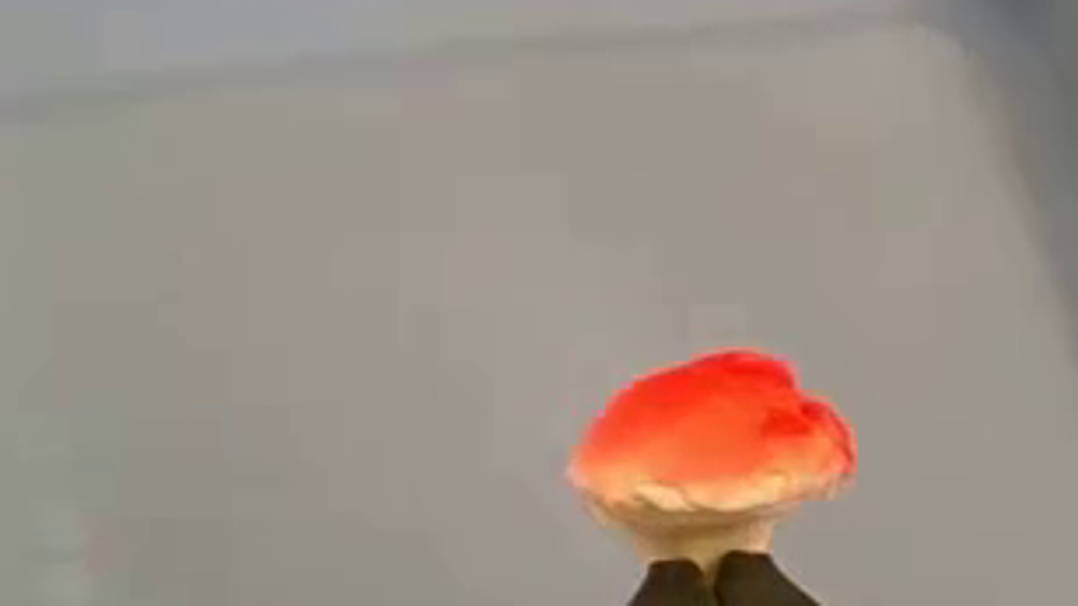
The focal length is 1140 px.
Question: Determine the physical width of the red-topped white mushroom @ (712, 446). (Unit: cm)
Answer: Maybe 2.2 cm.

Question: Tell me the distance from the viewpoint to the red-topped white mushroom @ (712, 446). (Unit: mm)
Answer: Maybe 102 mm.

